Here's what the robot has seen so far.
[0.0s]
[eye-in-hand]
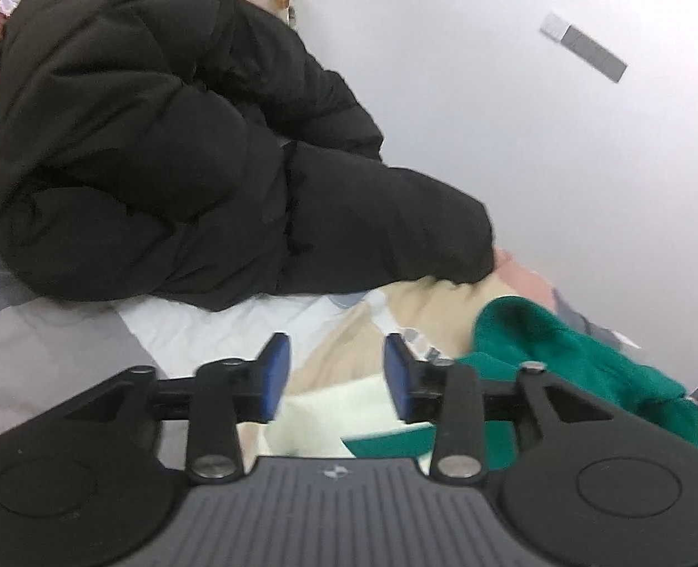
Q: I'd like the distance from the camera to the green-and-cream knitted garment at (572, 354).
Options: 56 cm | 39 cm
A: 39 cm
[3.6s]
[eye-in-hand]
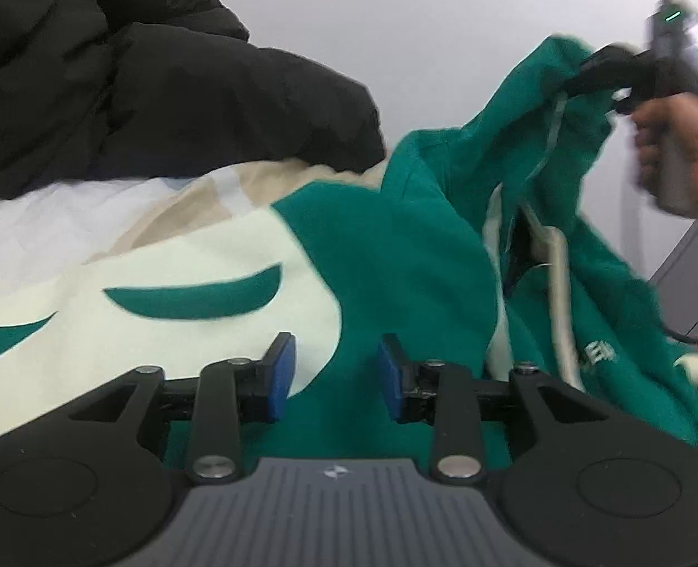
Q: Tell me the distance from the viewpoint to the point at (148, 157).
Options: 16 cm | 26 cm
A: 26 cm
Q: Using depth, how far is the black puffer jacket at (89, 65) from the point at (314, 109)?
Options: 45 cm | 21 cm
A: 21 cm
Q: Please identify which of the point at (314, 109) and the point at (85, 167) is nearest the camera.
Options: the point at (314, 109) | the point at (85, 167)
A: the point at (85, 167)
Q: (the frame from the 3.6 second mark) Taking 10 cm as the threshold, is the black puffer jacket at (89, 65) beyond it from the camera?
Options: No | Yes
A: Yes
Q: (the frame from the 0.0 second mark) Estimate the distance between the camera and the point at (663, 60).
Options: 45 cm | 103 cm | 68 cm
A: 103 cm
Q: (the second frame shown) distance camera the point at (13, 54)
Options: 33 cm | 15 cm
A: 15 cm
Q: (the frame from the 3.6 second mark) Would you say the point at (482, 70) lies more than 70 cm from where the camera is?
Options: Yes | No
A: Yes
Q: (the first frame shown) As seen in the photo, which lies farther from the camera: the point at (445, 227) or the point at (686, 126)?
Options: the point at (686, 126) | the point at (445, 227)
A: the point at (686, 126)
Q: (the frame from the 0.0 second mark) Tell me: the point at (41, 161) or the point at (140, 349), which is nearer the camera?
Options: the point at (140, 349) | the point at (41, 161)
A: the point at (41, 161)
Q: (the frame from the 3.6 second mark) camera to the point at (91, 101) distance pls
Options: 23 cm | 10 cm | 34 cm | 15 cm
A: 23 cm
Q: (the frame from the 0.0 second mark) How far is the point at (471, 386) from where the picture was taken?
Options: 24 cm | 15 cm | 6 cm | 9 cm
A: 9 cm
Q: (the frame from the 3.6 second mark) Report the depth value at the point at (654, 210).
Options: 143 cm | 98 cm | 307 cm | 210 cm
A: 143 cm
